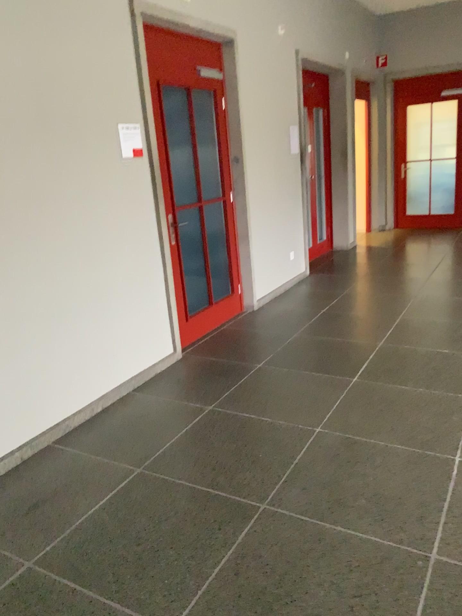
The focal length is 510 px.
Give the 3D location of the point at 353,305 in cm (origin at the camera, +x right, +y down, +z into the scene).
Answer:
(115, 4, 474)

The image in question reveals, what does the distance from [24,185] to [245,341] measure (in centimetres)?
209

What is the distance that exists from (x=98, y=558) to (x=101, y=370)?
1.41m

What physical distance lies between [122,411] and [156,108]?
209 cm

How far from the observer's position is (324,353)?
147 inches

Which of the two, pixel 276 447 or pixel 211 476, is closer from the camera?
pixel 211 476

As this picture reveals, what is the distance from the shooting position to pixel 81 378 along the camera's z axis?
10.1 feet

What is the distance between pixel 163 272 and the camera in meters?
3.74

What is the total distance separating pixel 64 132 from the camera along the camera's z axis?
2.86m

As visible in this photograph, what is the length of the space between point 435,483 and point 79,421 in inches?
76.9

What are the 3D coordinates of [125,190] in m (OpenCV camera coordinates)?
(-0.68, -0.73, 3.34)

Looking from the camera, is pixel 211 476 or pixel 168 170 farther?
pixel 168 170

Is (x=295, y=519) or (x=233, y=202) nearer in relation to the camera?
(x=295, y=519)

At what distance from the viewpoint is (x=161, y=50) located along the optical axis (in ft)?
12.0

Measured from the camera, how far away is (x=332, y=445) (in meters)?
2.60

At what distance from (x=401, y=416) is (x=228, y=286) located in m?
2.30

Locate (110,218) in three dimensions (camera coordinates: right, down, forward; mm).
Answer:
(-753, -519, 3229)

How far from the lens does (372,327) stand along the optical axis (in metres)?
4.16

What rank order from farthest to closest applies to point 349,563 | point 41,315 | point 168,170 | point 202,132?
point 202,132, point 168,170, point 41,315, point 349,563

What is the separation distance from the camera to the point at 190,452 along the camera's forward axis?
104 inches

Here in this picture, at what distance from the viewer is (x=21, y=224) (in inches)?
104

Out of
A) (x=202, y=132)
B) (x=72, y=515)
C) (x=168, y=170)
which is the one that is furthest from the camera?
(x=202, y=132)

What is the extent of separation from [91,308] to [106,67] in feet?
4.82
